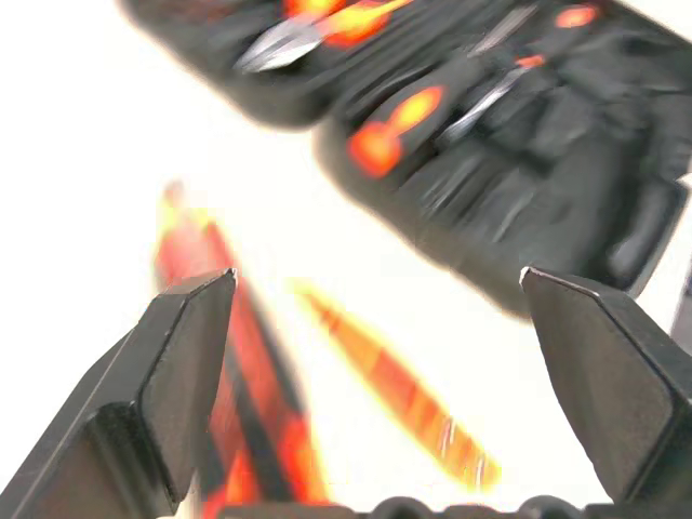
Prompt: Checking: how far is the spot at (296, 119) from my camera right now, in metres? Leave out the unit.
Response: 0.192

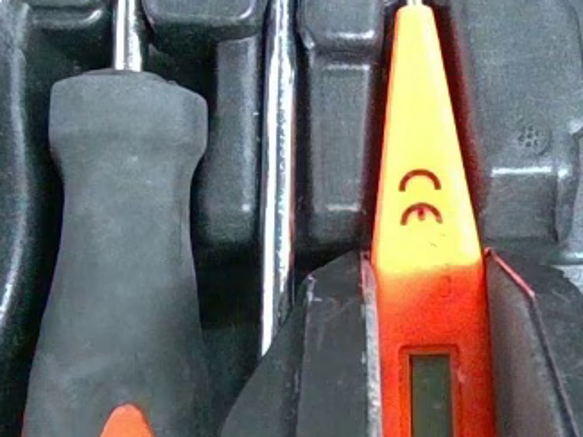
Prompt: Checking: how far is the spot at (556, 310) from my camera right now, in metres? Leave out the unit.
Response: 0.076

